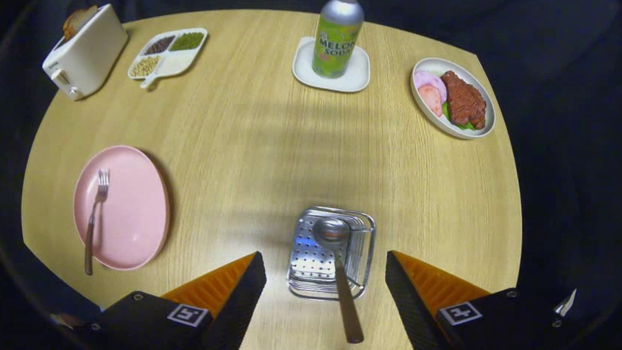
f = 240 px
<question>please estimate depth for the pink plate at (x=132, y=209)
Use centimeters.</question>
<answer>Its depth is about 28.1 centimeters.</answer>
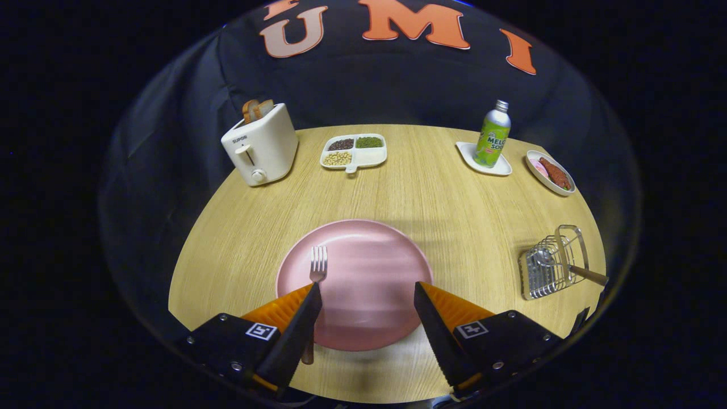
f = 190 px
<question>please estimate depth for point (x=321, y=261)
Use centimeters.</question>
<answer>Its depth is about 25.1 centimeters.</answer>
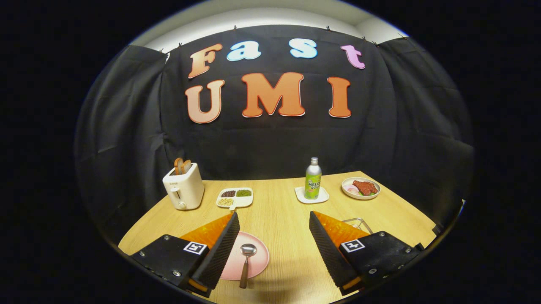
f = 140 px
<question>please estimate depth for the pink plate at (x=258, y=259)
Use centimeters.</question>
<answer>Its depth is about 24.6 centimeters.</answer>
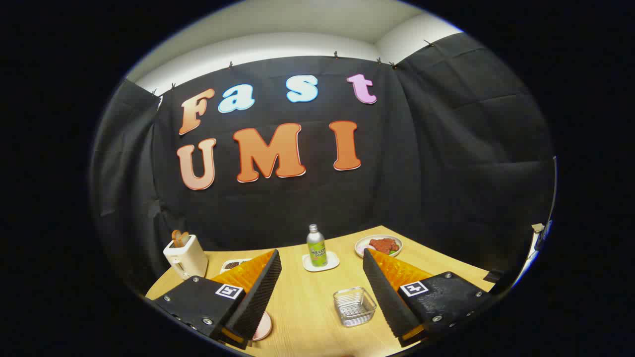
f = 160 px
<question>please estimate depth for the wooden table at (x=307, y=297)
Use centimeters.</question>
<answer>Its depth is about 35.5 centimeters.</answer>
